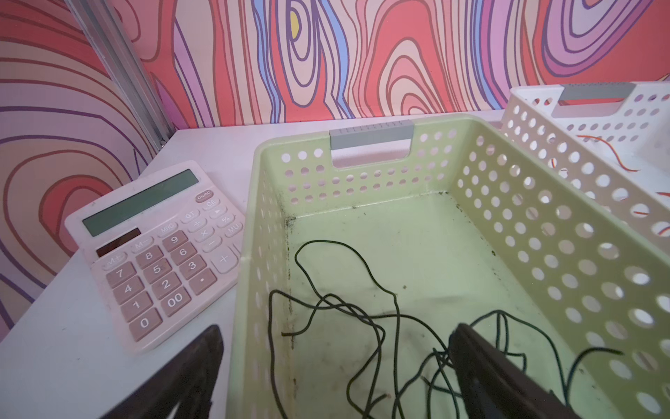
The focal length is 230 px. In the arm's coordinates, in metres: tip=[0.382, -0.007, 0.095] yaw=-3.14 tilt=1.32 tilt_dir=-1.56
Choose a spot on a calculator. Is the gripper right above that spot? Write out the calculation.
Calculator: pixel (157, 234)
Going straight down, the gripper lands at: (337, 396)
Offset right in the image ≈ -0.165 m
Offset up in the image ≈ 0.110 m
Image right, in the arm's axes = (cos(yaw), sin(yaw)) = (cos(-3.14), sin(-3.14)) = (-1.000, -0.002)
Image up, in the arm's axes = (-sin(yaw), cos(yaw)) = (0.002, -1.000)
Move = offset right × image right + offset up × image up = -0.165 × (-1.000, -0.002) + 0.110 × (0.002, -1.000) = (0.165, -0.110) m
New position = tip + move = (0.382, -0.007) + (0.165, -0.110) = (0.547, -0.117) m
Length of the move = √(0.165² + (-0.110)²) = 0.198 m
Lined up (within 0.02 m)? 0.198 ≥ 0.02, so no
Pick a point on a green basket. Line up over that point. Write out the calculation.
Green basket: pixel (473, 232)
Going straight down, the gripper lands at: (337, 396)
Offset right in the image ≈ 0.134 m
Offset up in the image ≈ 0.118 m
Image right, in the arm's axes = (cos(yaw), sin(yaw)) = (cos(-3.14), sin(-3.14)) = (-1.000, -0.002)
Image up, in the arm's axes = (-sin(yaw), cos(yaw)) = (0.002, -1.000)
Move = offset right × image right + offset up × image up = 0.134 × (-1.000, -0.002) + 0.118 × (0.002, -1.000) = (-0.134, -0.118) m
New position = tip + move = (0.382, -0.007) + (-0.134, -0.118) = (0.248, -0.125) m
Length of the move = √((-0.134)² + (-0.118)²) = 0.179 m
Lined up before the move (within 0.02 m)? 0.179 ≥ 0.02, so no
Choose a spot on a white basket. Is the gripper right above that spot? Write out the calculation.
White basket: pixel (543, 125)
Going straight down, the gripper lands at: (337, 396)
Offset right in the image ≈ 0.198 m
Offset up in the image ≈ 0.175 m
Image right, in the arm's axes = (cos(yaw), sin(yaw)) = (cos(-3.14), sin(-3.14)) = (-1.000, -0.002)
Image up, in the arm's axes = (-sin(yaw), cos(yaw)) = (0.002, -1.000)
Move = offset right × image right + offset up × image up = 0.198 × (-1.000, -0.002) + 0.175 × (0.002, -1.000) = (-0.198, -0.175) m
New position = tip + move = (0.382, -0.007) + (-0.198, -0.175) = (0.184, -0.182) m
Length of the move = √((-0.198)² + (-0.175)²) = 0.264 m
Lined up (within 0.02 m)? 0.264 ≥ 0.02, so no
